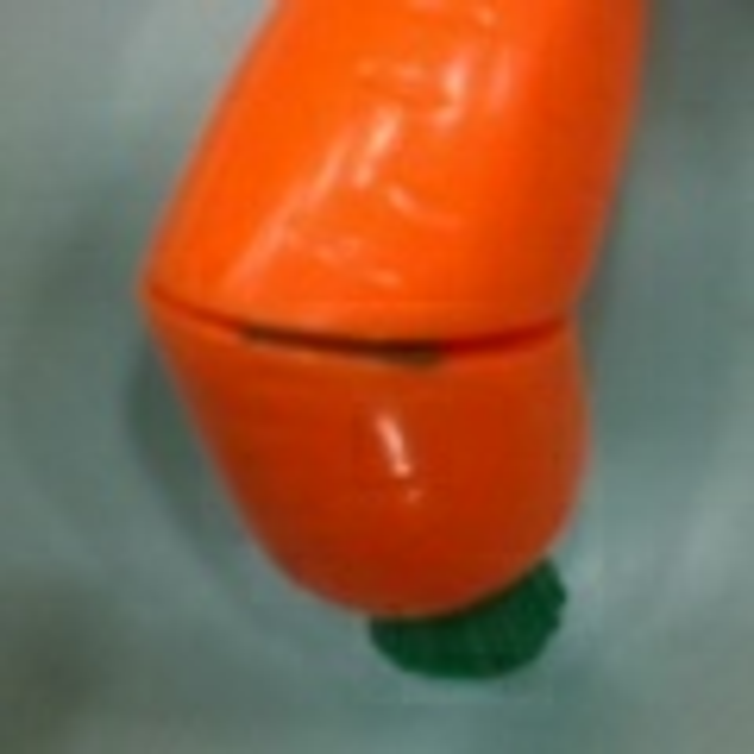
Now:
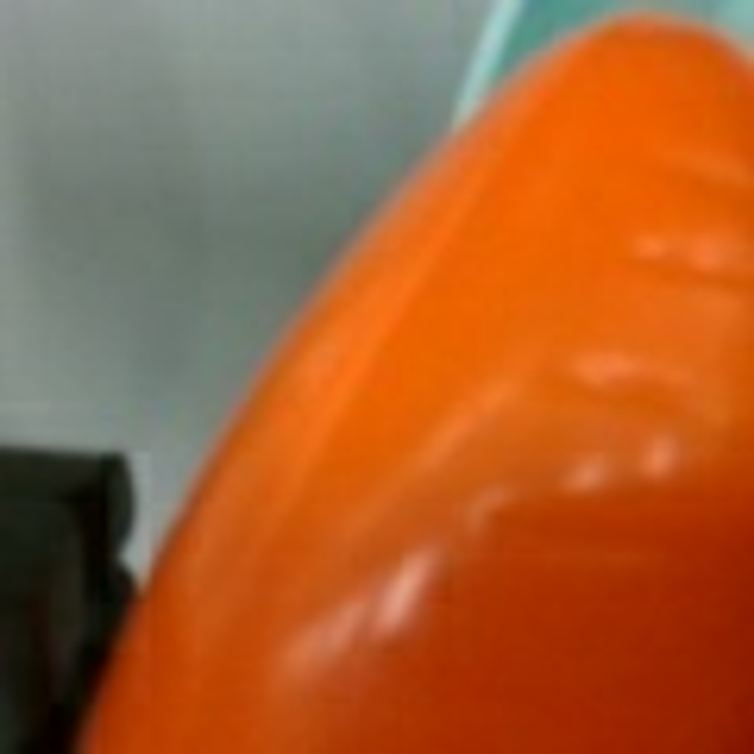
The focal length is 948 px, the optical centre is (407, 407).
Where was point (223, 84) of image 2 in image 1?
out of view
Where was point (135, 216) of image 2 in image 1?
out of view
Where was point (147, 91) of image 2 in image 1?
out of view
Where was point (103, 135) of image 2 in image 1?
out of view
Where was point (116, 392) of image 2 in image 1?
out of view
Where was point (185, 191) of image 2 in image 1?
out of view
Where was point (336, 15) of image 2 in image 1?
out of view
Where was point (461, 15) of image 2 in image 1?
out of view
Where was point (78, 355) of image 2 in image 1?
out of view
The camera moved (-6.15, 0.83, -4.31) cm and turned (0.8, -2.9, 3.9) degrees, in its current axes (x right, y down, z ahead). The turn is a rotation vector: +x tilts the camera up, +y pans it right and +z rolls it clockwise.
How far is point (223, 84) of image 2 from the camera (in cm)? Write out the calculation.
In image 1: out of view, so can't triangulate
Depth by eye ≈ 14.0 cm
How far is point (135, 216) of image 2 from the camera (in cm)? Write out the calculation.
In image 1: out of view, so can't triangulate
Depth by eye ≈ 14.6 cm
